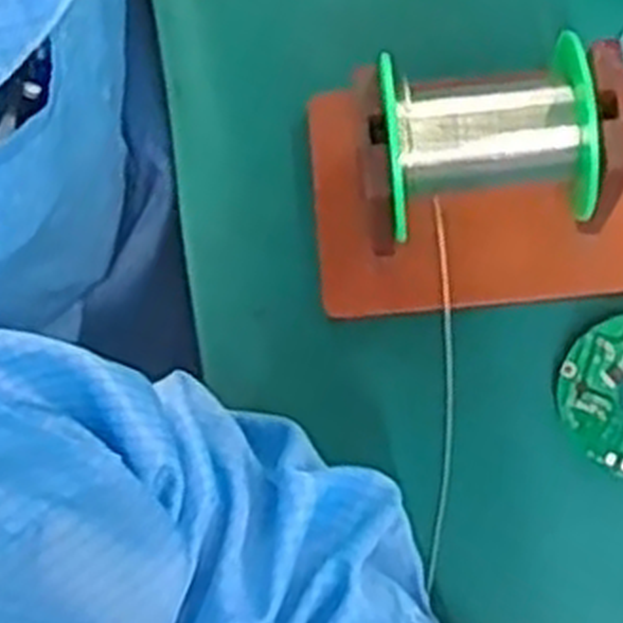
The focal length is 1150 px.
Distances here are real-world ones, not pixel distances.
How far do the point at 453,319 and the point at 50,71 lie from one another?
18.4 cm

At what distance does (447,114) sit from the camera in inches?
16.18

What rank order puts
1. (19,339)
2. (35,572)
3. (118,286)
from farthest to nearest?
(118,286) → (19,339) → (35,572)

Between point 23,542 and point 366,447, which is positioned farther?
point 366,447

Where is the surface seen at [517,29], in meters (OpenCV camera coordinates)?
(0.092, -0.126, 0.511)

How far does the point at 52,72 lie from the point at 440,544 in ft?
0.777

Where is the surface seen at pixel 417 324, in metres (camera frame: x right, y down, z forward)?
(0.044, 0.006, 0.478)

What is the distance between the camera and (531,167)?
1.380 feet

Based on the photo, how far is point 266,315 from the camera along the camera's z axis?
489 mm

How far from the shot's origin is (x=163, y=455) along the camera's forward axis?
39.6 centimetres

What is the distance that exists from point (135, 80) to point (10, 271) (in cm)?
12.3

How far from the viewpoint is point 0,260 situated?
46.1cm

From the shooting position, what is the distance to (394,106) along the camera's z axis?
0.404 m

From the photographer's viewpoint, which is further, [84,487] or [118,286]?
[118,286]

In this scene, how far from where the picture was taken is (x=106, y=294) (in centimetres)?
57.7

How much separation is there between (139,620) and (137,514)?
35 millimetres

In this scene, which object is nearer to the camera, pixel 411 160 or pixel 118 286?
pixel 411 160

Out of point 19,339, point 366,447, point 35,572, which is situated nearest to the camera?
point 35,572

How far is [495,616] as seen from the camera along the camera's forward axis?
1.504 ft

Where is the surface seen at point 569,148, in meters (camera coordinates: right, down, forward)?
(0.093, -0.059, 0.414)

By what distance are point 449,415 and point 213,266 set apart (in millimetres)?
118

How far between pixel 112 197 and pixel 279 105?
0.086 m

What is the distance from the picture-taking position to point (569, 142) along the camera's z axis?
0.413 m
